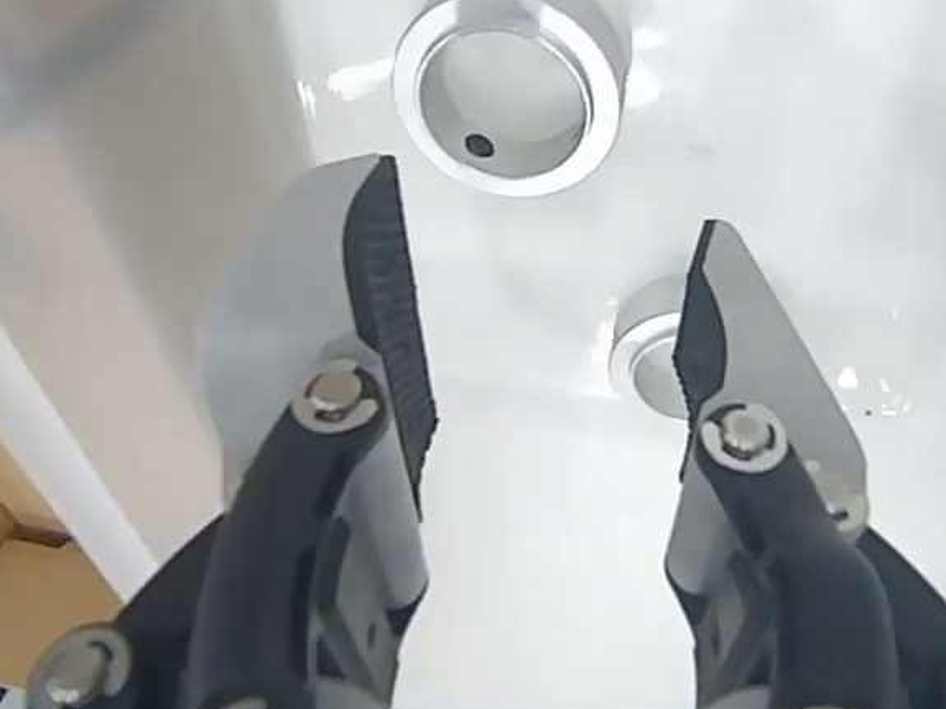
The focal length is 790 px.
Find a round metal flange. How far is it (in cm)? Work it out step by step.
Location: (510, 68)
Endpoints: (421, 12), (608, 152)
Apparent size = √((608 − 421)² + (152 − 12)²) = 234 px
Real size ≈ 4.8 cm
Depth = focal length × real size / apparent size = 790 × 4.8 / 234 = 16.2 cm
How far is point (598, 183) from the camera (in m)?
0.19
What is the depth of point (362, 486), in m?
0.09
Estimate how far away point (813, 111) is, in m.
0.17
